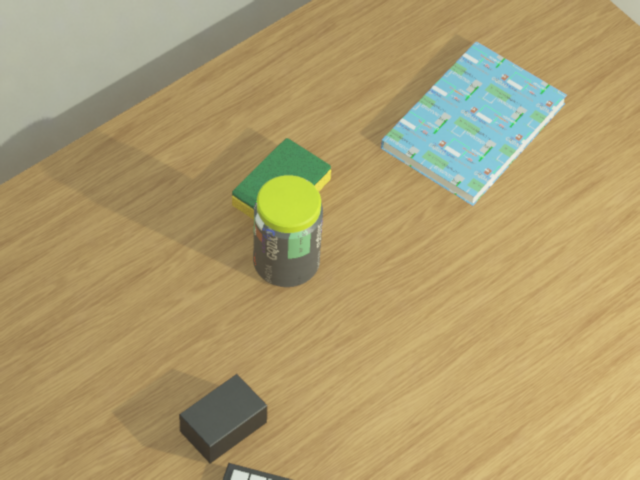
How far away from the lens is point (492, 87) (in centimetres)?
249.8

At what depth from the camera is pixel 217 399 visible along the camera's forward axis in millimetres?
2211

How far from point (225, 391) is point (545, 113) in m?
0.552

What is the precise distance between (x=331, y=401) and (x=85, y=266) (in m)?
0.327

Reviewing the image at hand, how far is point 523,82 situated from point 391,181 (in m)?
0.215

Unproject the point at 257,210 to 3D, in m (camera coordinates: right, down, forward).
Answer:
(-0.068, -0.032, 2.266)

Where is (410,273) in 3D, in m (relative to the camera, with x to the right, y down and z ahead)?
(0.103, 0.038, 2.360)

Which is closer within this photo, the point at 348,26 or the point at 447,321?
the point at 447,321

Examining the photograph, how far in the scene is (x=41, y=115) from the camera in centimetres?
248.3

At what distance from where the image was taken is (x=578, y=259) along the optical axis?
2.380 meters

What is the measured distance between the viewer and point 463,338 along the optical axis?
231.2 cm

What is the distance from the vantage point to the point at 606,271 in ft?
7.781

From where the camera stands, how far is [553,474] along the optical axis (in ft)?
7.277

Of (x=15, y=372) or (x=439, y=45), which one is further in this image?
(x=439, y=45)

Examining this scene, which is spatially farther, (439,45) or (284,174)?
(439,45)

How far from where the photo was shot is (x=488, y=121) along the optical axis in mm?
2468

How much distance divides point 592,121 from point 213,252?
49.5 centimetres

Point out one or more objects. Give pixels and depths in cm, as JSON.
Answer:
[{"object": "jar", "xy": [287, 231], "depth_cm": 225.1}]
